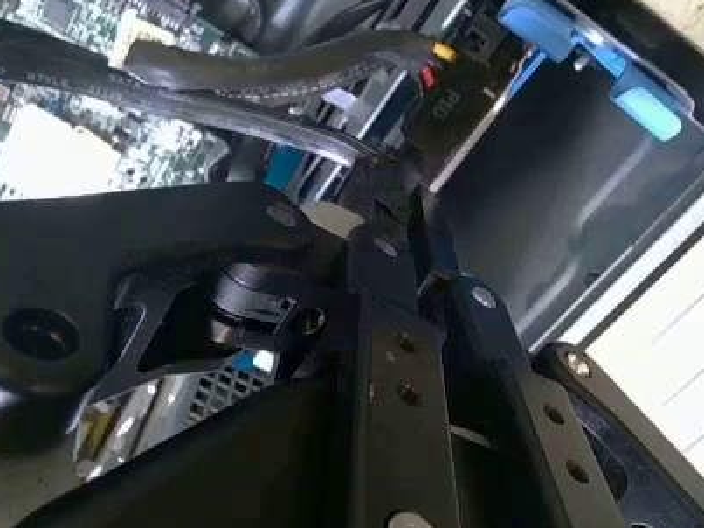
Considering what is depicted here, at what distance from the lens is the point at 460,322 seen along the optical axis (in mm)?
113

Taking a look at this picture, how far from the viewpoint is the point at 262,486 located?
0.236 feet

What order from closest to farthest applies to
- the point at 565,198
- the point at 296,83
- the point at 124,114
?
1. the point at 296,83
2. the point at 565,198
3. the point at 124,114

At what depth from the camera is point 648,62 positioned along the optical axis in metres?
0.146

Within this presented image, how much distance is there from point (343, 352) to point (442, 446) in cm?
1.9

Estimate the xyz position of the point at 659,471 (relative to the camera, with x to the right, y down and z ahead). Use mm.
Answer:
(43, 29, 97)

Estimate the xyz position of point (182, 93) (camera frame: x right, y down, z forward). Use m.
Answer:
(-0.035, -0.035, 0.142)

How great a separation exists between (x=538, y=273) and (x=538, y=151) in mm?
57

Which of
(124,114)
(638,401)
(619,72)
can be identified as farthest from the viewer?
(638,401)

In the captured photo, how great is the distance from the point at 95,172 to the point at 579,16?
23.3cm

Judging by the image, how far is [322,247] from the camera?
113mm

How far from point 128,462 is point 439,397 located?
0.121 ft

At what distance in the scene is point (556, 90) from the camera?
25.1 cm

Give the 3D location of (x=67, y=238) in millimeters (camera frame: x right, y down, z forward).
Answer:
(-34, -3, 83)

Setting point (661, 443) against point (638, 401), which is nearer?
point (661, 443)

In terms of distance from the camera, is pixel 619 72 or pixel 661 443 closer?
pixel 661 443

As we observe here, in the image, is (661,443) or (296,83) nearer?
(661,443)

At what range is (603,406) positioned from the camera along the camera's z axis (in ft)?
0.348

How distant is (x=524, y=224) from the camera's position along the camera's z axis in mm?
225

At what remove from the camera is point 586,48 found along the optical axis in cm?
15.9

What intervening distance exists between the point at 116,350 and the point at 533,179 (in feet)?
0.576

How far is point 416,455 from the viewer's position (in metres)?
0.075
